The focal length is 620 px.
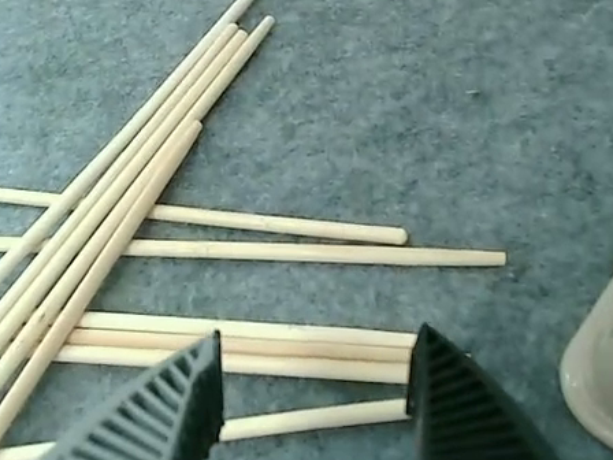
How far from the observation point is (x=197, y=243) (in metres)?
0.21

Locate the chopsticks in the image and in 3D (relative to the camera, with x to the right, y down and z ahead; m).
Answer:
[163, 233], at (-0.050, 0.001, 0.213)

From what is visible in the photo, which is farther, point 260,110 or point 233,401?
point 260,110

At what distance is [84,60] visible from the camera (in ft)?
0.88

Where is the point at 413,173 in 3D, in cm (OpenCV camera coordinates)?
(3.7, -1.9, 21.4)

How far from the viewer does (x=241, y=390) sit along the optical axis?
180 millimetres

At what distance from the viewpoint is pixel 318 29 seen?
0.26 meters

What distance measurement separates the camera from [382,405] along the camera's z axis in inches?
6.66

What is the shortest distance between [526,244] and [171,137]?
129 millimetres

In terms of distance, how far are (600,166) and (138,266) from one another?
0.16m

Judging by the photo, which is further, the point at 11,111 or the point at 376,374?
the point at 11,111

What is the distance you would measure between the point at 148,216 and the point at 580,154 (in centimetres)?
14.8

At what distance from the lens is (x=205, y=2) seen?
0.28 m

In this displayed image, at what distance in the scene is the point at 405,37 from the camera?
0.25 meters

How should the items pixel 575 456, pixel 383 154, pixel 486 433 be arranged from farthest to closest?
pixel 383 154
pixel 575 456
pixel 486 433

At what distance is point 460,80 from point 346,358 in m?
0.12

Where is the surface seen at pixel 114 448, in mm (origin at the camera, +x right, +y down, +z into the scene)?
(-29, 33, 92)

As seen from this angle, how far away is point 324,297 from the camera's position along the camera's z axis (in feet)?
0.63
